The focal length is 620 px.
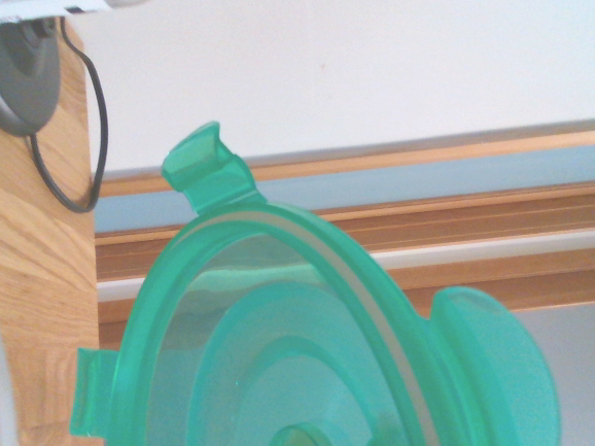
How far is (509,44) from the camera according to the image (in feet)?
2.231

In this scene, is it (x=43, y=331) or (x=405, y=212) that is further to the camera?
(x=405, y=212)

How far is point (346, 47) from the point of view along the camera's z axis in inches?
25.72

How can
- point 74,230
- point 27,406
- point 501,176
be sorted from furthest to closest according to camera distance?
1. point 501,176
2. point 74,230
3. point 27,406

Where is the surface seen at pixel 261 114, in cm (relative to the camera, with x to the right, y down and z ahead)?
(-4.4, -13.4, 77.1)

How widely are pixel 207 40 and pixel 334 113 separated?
0.717ft

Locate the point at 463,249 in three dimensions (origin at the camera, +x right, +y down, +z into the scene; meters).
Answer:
(0.440, 0.071, 1.660)

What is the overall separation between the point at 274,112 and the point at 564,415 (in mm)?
1358

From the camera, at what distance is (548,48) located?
2.285ft

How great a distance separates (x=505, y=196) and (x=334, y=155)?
783 millimetres

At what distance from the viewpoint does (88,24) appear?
0.584 metres

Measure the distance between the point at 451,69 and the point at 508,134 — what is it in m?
0.216

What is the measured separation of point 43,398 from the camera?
42.2 cm

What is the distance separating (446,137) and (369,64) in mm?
244

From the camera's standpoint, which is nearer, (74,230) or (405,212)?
(74,230)

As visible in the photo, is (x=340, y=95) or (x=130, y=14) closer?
(x=130, y=14)

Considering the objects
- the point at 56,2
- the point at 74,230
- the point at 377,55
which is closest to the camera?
the point at 56,2

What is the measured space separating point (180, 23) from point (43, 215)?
24.0cm

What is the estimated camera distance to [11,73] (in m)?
0.398

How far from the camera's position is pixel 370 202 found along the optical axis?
153.7 cm

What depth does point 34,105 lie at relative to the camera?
426mm

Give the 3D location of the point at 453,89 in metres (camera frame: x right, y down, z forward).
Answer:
(0.188, -0.161, 0.757)

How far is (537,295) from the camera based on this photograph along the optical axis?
1.731 m
